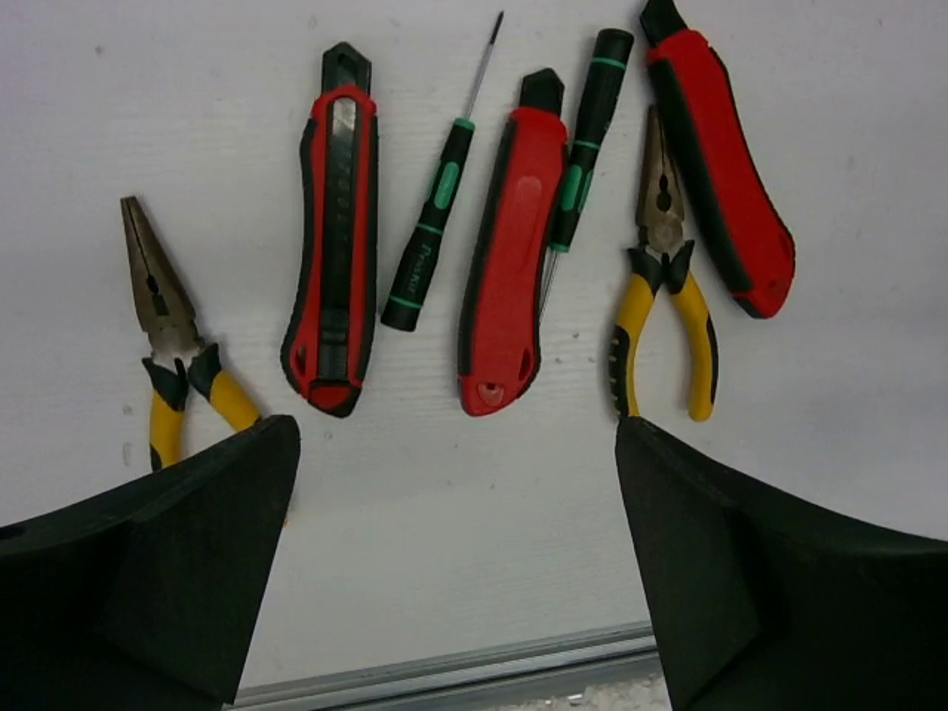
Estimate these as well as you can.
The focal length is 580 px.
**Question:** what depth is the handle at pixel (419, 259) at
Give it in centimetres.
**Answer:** Roughly 25.7 centimetres.

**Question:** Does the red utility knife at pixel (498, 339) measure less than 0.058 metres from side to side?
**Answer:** yep

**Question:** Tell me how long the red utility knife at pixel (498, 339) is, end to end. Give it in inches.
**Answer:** Around 6.0 inches, longest side.

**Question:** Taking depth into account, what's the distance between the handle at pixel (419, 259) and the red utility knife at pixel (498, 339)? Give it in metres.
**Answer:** Around 0.051 metres, point to point.

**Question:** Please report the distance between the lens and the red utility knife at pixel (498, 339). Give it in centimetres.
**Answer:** Maybe 26.6 centimetres.

